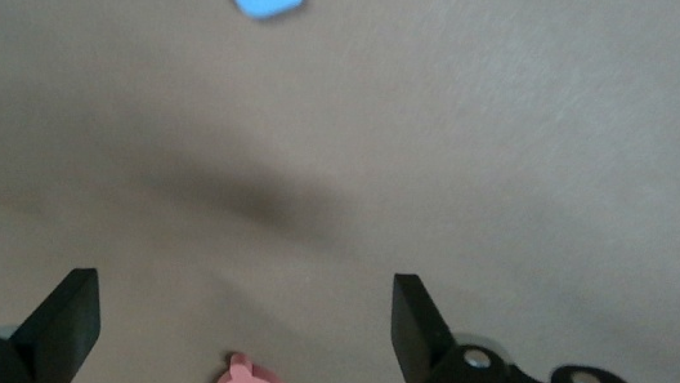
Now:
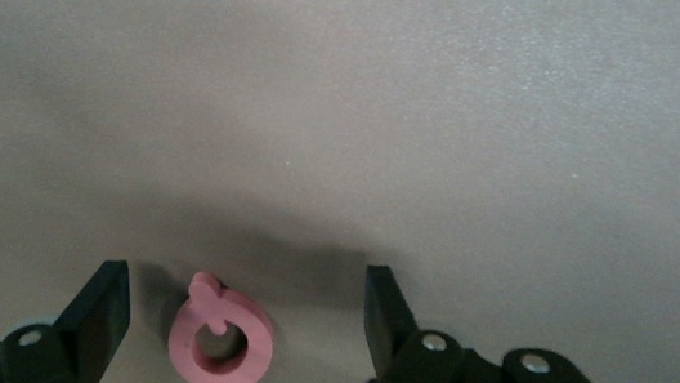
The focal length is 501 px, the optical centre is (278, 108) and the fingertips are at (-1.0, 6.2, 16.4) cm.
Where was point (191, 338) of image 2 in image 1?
out of view
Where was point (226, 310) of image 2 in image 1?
[255, 382]
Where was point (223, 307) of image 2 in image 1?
[253, 380]
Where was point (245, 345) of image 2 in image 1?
out of view
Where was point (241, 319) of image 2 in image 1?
out of view
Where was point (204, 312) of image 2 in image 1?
out of view
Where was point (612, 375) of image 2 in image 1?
out of view
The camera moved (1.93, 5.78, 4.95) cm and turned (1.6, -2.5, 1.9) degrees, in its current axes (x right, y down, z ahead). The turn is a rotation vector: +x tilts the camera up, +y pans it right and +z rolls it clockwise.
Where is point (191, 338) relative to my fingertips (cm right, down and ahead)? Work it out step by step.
Same point in image 1: out of view, so can't triangulate
Estimated depth: about 15.2 cm
Right of the camera = (x - centre x) * depth / focal length = (191 - 278) * 15.2 / 501 = -2.6 cm
Down from the camera = (y - centre y) * depth / focal length = (338 - 108) * 15.2 / 501 = 7.0 cm
From the fingertips = (right, down, depth) - fingertips = (-2.6, 7.0, 15.2) - (-1.0, 6.2, 16.4) = (-1.6, 0.8, -1.2) cm
Is that point where the fingertips would close? yes
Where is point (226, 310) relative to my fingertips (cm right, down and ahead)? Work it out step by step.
Same point in image 1: (255, 382)
Lens distortion: small
With the camera's turn undone = (255, 382) rotated by (-1.6, 2.5, -1.9) degrees = (286, 401)
Shift in y = 401 - 310 = 91 px
Pixels from centre = 401 - 108 = 293 px
Depth = (focal length * move down - pixels from centre * move ahead) / shift = (501 * 5.78 - 293 * 4.95) / 91 = (2895.78 - 1450.35) / 91 = 1445.43 / 91 = 15.9 cm
Right of the camera = (x - centre x) * depth / focal length = (226 - 278) * 15.9 / 501 = -1.7 cm
Down from the camera = (y - centre y) * depth / focal length = (310 - 108) * 15.9 / 501 = 6.4 cm
From the fingertips = (right, down, depth) - fingertips = (-1.7, 6.4, 15.9) - (-1.0, 6.2, 16.4) = (-0.7, 0.2, -0.5) cm
Is that point where the fingertips would close? yes
